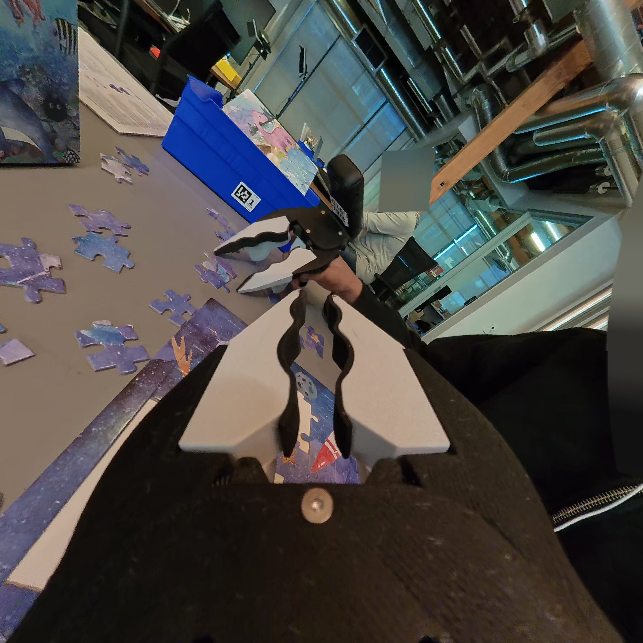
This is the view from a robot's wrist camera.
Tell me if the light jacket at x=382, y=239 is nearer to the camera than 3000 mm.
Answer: yes
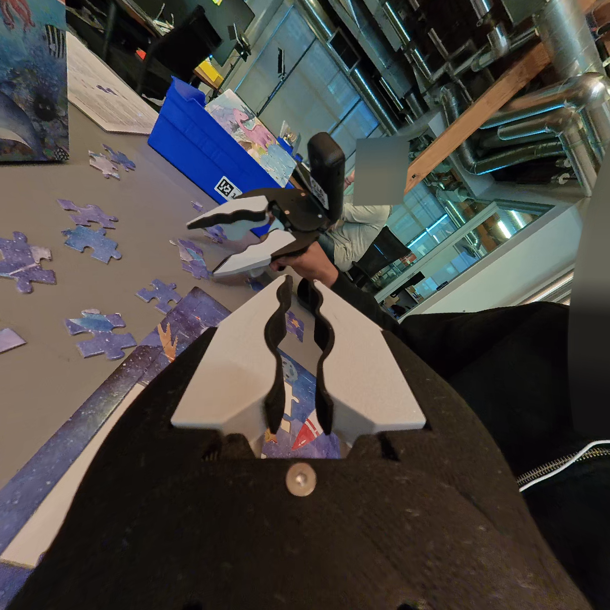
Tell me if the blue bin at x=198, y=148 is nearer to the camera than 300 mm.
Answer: no
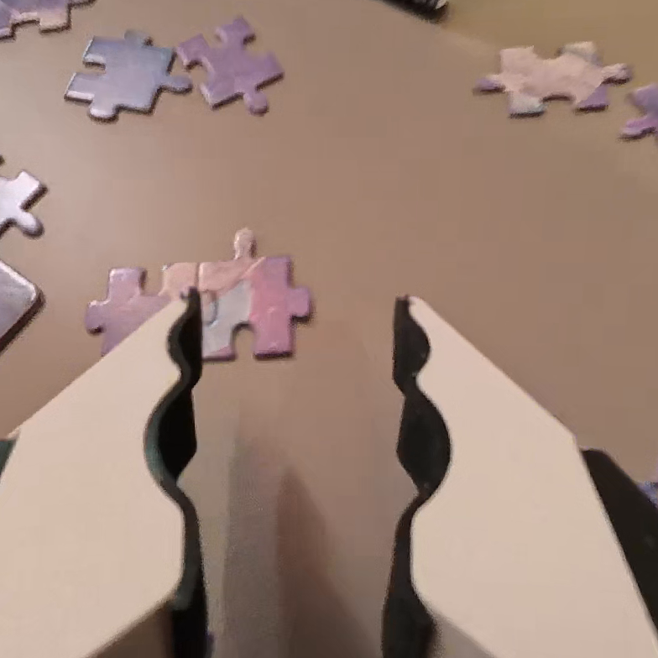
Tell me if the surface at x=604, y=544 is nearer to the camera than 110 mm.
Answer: yes
